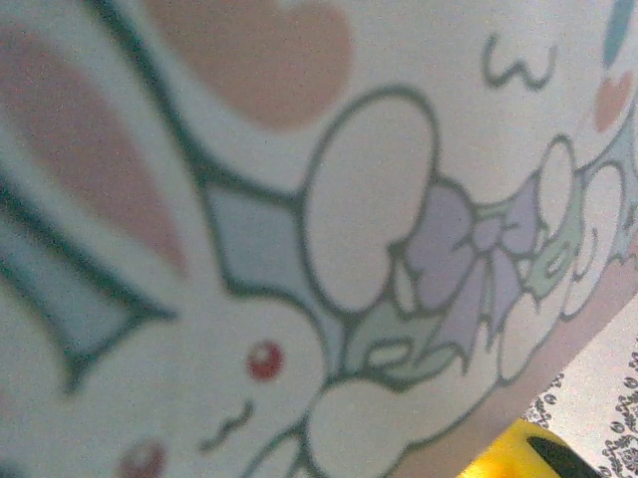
From where this photo was taken, how far away is the spot at pixel (588, 353)? Reply in plain English.
I'd say 21.0 inches.
depth of the spot at pixel (622, 375)
Reply in plain English.
It's about 20.0 inches away.
What's the z-distance of the spot at pixel (571, 438) from the camera? Reply in plain English.
The depth is 20.5 inches.
Is the gap between the camera and the spot at pixel (598, 431) smaller than 38 inches?
Yes
What's the distance between the spot at pixel (590, 451) and the spot at pixel (598, 431)? Reply in plain English.
Around 1.1 inches, point to point.
camera to the spot at pixel (565, 403) distance pls
Reply in plain English.
It's 20.9 inches away.
